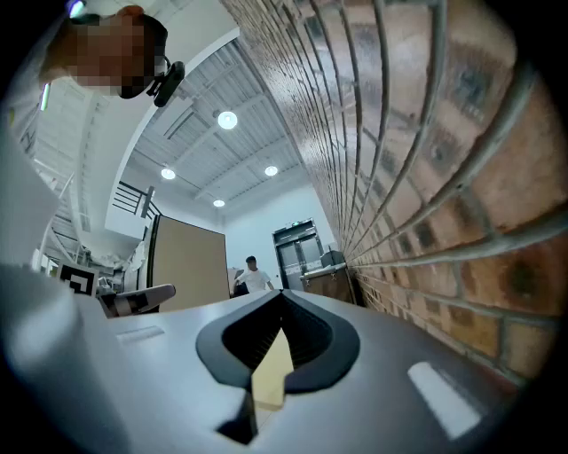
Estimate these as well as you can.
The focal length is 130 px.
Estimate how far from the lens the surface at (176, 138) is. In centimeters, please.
The camera is 312.9 centimeters from the surface at (176, 138).

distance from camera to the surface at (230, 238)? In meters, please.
Roughly 6.234 meters.

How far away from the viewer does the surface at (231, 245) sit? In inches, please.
Roughly 240.0 inches from the viewpoint.

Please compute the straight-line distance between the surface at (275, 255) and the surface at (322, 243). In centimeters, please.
~190.4 centimeters

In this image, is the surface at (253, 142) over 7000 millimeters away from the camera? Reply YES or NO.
NO

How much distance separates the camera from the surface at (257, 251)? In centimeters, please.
Somewhere near 556.5 centimeters.

